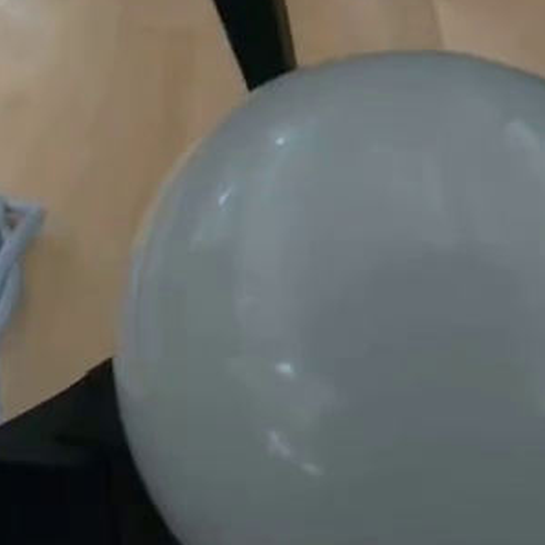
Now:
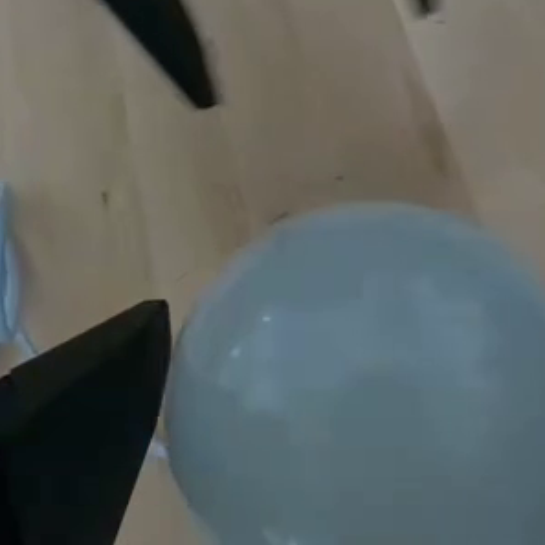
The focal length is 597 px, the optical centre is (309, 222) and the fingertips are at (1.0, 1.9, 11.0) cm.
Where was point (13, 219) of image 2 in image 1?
[29, 250]
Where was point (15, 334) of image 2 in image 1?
out of view
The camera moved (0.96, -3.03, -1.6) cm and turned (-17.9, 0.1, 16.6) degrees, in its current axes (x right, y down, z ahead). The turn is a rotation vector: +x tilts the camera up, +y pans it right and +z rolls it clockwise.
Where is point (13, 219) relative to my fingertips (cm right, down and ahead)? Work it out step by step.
In image 1: (29, 250)
Lens distortion: small
With the camera's turn undone = (29, 250) rotated by (17.9, -0.1, -16.6) degrees = (17, 144)
Parallax in y = 144 - 219 = -75 px
Pixels from centre = 144 - 222 = -78 px
Depth = (focal length * move down - pixels from centre * move ahead) / parallax = (597 * (-3.03) - (-78) * (-1.6)) / (-75) = (-1808.91 - 124.8) / (-75) = -1933.71 / (-75) = 25.8 cm
Right of the camera = (x - centre x) * depth / focal length = (13 - 309) * 25.8 / 597 = -12.8 cm
Down from the camera = (y - centre y) * depth / focal length = (219 - 222) * 25.8 / 597 = -0.1 cm
Offset = (right, down, depth) - fingertips = (-12.8, -0.1, 25.8) - (1.0, 1.9, 11.0) = (-13.8, -2.0, 14.8) cm
Is that point where the fingertips would close? no
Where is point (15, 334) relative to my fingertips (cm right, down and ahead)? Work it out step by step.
In image 1: out of view, so can't triangulate
Estimated depth: about 25.0 cm
Right of the camera = (x - centre x) * depth / focal length = (15 - 309) * 25.0 / 597 = -12.3 cm
Down from the camera = (y - centre y) * depth / focal length = (334 - 222) * 25.0 / 597 = 4.7 cm
Offset = (right, down, depth) - fingertips = (-12.3, 4.7, 25.0) - (1.0, 1.9, 11.0) = (-13.3, 2.8, 14.0) cm
Is that point where the fingertips would close? no
